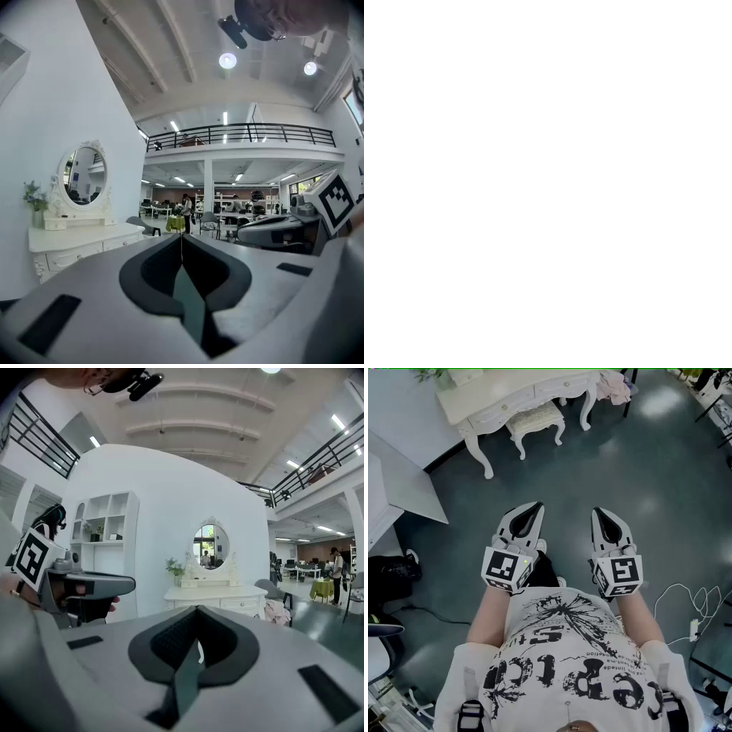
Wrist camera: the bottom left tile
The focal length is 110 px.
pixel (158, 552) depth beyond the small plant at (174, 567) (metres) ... 0.20
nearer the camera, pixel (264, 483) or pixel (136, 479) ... pixel (136, 479)
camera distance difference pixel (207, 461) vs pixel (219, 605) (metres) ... 3.22
